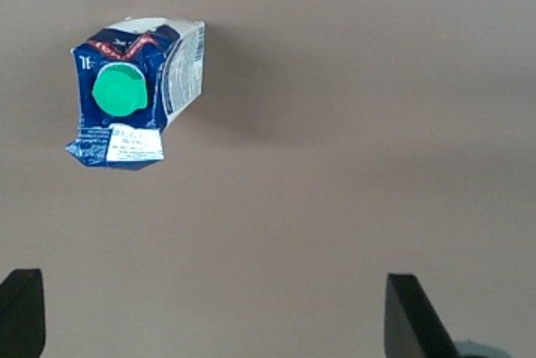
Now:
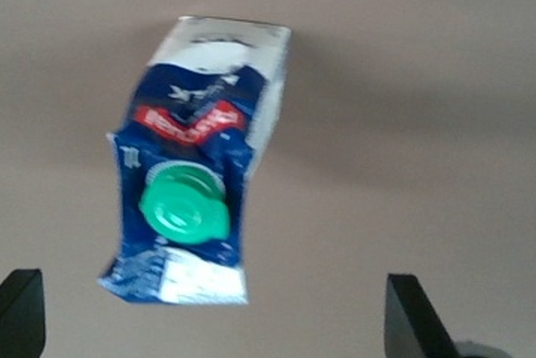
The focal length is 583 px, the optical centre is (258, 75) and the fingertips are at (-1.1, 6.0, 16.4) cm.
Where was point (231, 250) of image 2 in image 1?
[152, 120]
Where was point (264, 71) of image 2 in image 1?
[179, 31]
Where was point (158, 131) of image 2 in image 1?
[103, 51]
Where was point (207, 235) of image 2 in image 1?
[135, 107]
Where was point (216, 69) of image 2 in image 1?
[145, 30]
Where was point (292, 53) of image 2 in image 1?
[208, 41]
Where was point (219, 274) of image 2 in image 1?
[145, 137]
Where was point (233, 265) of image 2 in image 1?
[154, 128]
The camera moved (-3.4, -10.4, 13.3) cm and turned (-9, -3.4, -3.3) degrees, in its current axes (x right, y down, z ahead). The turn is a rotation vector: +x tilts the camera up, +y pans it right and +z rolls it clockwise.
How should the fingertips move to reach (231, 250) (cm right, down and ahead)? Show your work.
Match in image 1: (152, 120)
Lens distortion: small
Without the rotation = (152, 120) rotated by (9, 3.4, 3.3) degrees = (188, 23)
Parallax in y = 23 - 250 = -227 px
Pixels from centre = 23 - 75 = -52 px
Depth = (focal length * move down - pixels from centre * move ahead) / parallax = (583 * (-10.4) - (-52) * 13.3) / (-227) = (-6063.2 - (-691.6)) / (-227) = -5371.6 / (-227) = 23.7 cm
Right of the camera = (x - centre x) * depth / focal length = (231 - 258) * 23.7 / 583 = -1.1 cm
Down from the camera = (y - centre y) * depth / focal length = (250 - 75) * 23.7 / 583 = 7.1 cm
From the fingertips = (right, down, depth) - fingertips = (-1.1, 7.1, 23.7) - (-1.1, 6.0, 16.4) = (0.0, 1.1, 7.3) cm
If I closed now, would that point be between the fingertips? no
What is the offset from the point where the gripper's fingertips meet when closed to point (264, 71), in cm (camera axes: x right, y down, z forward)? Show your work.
Match in image 1: (179, 31)
Lens distortion: small
Without the rotation = (179, 31) rotated by (9, 3.4, 3.3) degrees = (218, -66)
Parallax in y = -66 - 71 = -137 px
Pixels from centre = -66 - 75 = -141 px
Depth = (focal length * move down - pixels from centre * move ahead) / parallax = (583 * (-10.4) - (-141) * 13.3) / (-137) = (-6063.2 - (-1875.3)) / (-137) = -4187.9 / (-137) = 30.6 cm
Right of the camera = (x - centre x) * depth / focal length = (264 - 258) * 30.6 / 583 = 0.3 cm
Down from the camera = (y - centre y) * depth / focal length = (71 - 75) * 30.6 / 583 = -0.2 cm
From the fingertips = (right, down, depth) - fingertips = (0.3, -0.2, 30.6) - (-1.1, 6.0, 16.4) = (1.4, -6.2, 14.2) cm
If I closed now, would that point be between the fingertips? no
